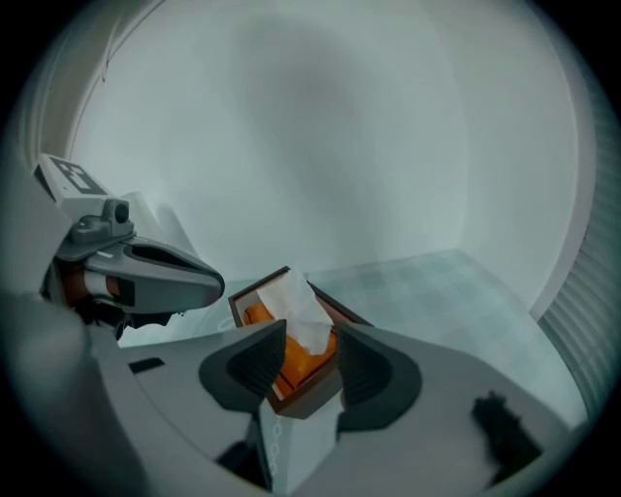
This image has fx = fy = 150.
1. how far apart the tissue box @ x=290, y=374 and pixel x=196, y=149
48.9 centimetres
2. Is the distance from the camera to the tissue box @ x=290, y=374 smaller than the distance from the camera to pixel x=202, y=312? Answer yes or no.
yes
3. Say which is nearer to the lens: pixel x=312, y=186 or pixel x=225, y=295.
pixel x=312, y=186
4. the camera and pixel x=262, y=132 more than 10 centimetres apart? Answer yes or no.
yes
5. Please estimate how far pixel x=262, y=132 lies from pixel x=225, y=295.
43.8 centimetres
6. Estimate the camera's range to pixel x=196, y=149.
27.4 centimetres
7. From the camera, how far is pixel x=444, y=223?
30.8 centimetres
